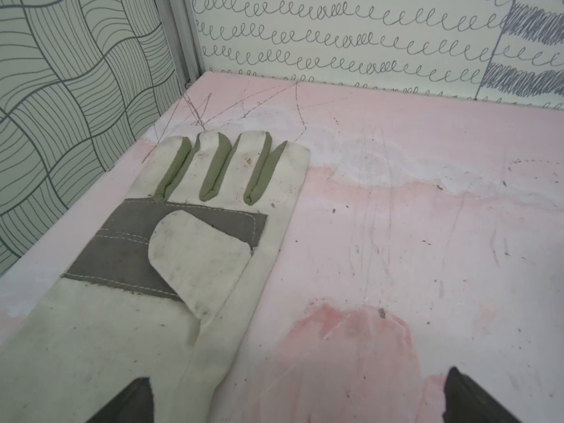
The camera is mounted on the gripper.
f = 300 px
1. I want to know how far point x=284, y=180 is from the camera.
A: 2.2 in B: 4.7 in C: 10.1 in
C
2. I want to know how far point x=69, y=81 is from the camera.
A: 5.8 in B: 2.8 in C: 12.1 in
C
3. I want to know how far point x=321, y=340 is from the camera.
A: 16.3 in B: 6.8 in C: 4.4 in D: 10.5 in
B
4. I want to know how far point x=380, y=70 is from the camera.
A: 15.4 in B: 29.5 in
A
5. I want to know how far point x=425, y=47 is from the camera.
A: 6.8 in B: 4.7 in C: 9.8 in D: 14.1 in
D
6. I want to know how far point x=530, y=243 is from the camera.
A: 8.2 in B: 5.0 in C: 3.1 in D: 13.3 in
A
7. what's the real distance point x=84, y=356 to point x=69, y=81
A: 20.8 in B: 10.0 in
B
